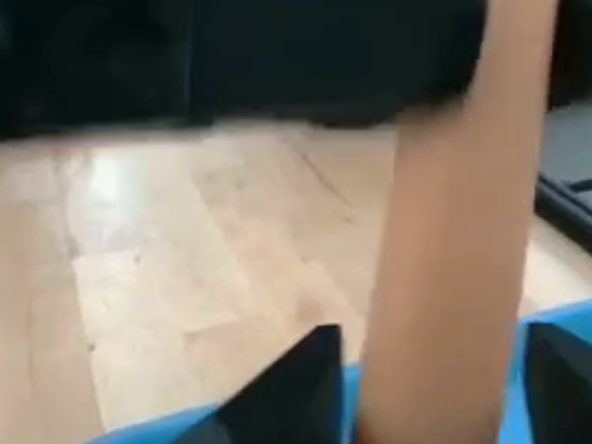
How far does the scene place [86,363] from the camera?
0.351m

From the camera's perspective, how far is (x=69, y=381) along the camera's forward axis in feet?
1.117

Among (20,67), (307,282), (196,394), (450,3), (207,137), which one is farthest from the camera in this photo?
(207,137)

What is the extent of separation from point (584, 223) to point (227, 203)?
23.2cm

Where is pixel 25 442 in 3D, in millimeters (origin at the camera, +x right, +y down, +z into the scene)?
(-112, 92, 308)

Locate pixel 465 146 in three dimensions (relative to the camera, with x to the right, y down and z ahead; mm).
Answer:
(19, -9, 80)

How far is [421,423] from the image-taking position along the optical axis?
85 millimetres

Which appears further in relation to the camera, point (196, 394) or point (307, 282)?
point (307, 282)

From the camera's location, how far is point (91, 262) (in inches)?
16.91

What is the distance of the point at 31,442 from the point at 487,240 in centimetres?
27.7

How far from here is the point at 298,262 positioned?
42.4cm

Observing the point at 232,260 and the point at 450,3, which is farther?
the point at 232,260

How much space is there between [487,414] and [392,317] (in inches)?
0.69

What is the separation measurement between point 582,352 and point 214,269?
34.0 centimetres

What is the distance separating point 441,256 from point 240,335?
0.292 meters

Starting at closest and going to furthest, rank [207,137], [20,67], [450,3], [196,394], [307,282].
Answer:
[450,3]
[20,67]
[196,394]
[307,282]
[207,137]

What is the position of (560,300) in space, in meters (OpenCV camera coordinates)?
(0.146, 0.043, 0.382)

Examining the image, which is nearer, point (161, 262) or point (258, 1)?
point (258, 1)

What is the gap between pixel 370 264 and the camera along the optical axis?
1.374 ft

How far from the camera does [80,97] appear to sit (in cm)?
9.8

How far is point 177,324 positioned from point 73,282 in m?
0.075

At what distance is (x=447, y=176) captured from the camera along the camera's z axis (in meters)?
0.081

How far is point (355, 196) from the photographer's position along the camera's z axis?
49.1 cm
